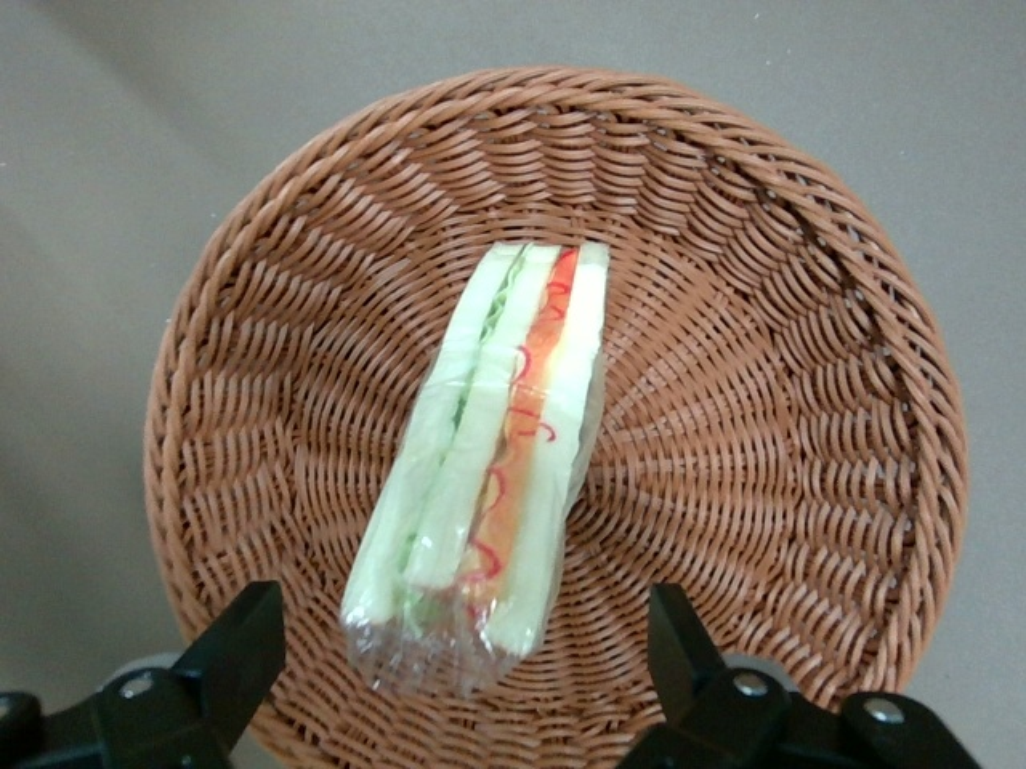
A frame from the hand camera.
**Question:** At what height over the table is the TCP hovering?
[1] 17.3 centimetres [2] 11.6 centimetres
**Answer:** [2]

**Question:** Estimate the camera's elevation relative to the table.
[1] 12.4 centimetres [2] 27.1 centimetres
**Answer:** [2]

